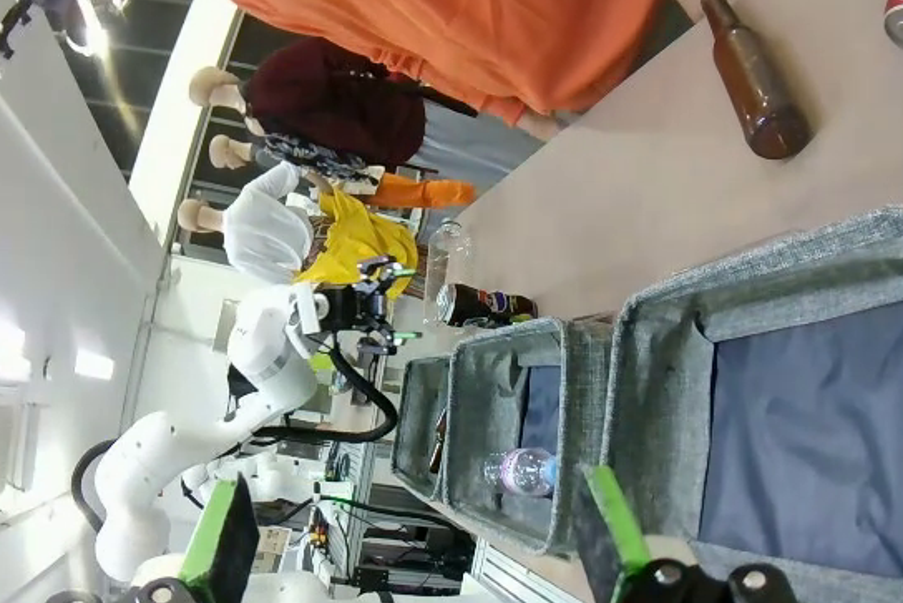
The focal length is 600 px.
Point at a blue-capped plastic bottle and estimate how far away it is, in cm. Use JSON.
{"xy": [523, 472], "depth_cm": 64.1}
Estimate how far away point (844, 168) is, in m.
0.329
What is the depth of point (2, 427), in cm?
268.7
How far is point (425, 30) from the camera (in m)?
0.669
